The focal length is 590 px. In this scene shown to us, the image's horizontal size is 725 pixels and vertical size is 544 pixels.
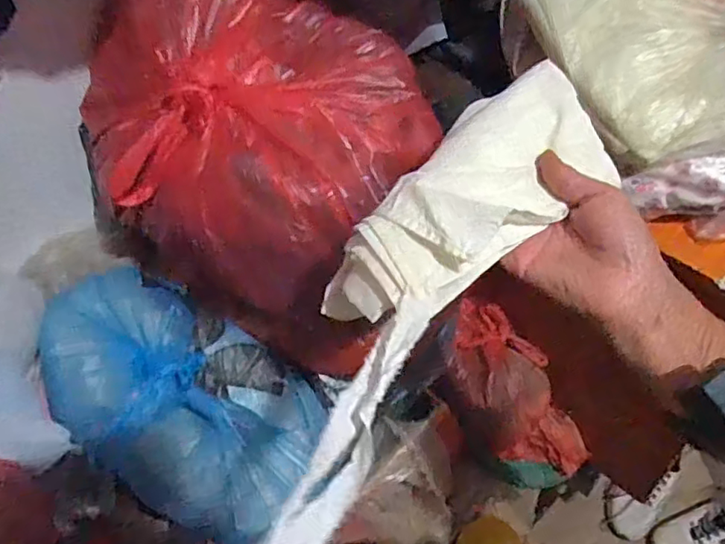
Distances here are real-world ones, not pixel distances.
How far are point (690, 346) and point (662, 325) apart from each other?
0.77 inches

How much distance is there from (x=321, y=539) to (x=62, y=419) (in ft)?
1.10

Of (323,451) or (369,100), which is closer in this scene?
(323,451)

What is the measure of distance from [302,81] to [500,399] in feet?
1.47

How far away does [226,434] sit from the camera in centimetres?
55.3

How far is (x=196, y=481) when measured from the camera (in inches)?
21.06

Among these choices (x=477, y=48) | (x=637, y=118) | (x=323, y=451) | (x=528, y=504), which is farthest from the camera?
(x=528, y=504)

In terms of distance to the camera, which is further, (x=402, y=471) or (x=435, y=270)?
(x=402, y=471)

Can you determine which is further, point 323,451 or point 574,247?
point 574,247

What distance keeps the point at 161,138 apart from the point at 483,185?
296mm

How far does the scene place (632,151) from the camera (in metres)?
0.46

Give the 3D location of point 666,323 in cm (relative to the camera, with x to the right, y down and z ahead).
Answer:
(18.4, 3.1, 34.6)

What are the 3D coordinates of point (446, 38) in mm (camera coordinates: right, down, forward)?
(86, -236, 595)

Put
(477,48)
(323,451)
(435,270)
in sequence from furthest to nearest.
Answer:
(477,48), (435,270), (323,451)

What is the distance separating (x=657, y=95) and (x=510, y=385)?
15.67 inches

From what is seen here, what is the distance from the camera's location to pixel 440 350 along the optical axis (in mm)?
738

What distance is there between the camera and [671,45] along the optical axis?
0.47 m

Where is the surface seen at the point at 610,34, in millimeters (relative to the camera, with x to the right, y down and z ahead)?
(205, -196, 476)

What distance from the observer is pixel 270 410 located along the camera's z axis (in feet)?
1.99

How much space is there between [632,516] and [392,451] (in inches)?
30.85

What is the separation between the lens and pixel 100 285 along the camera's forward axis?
2.007 ft

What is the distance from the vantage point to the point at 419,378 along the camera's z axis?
70.7cm

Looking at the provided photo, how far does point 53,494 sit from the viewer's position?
1.721 feet
